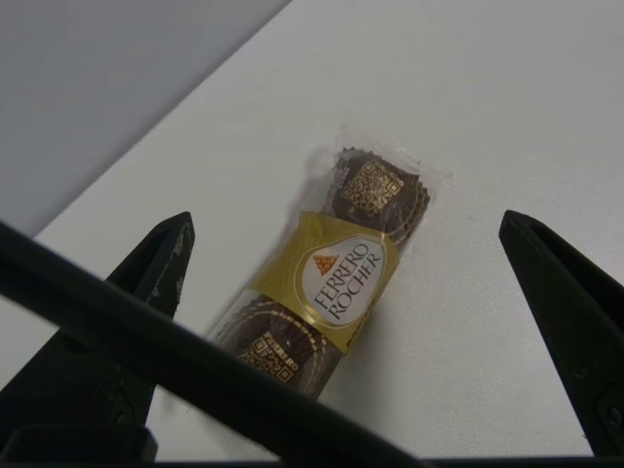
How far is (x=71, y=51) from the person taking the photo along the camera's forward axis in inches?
6.75

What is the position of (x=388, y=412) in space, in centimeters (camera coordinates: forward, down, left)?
(16.4, 7.0, -3.0)

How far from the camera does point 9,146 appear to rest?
0.171 metres

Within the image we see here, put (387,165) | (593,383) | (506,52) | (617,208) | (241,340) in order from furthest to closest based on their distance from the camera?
1. (506,52)
2. (617,208)
3. (387,165)
4. (241,340)
5. (593,383)

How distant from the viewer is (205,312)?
18.2 centimetres

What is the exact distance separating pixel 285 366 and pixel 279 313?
0.018 m

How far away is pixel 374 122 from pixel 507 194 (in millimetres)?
74

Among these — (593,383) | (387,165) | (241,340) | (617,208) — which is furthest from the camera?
(617,208)

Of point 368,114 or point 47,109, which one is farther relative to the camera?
point 368,114

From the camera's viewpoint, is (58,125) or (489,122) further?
(489,122)

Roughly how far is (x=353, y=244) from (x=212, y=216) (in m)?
0.080

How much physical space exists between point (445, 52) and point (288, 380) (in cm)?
19.3

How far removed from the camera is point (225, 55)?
23.8 cm

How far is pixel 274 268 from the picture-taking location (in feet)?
0.517

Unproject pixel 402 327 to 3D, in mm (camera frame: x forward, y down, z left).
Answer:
(176, 39, -38)

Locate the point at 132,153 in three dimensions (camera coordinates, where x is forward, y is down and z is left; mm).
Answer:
(216, -42, 93)

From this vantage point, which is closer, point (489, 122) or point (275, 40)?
point (489, 122)

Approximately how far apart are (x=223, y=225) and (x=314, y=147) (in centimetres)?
6.0

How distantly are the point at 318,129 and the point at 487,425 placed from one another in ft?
0.500

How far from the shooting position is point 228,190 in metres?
0.204

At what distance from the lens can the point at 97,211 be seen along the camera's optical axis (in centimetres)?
20.4

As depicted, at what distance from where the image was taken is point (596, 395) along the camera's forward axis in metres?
0.079

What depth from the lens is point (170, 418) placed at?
16.7 cm
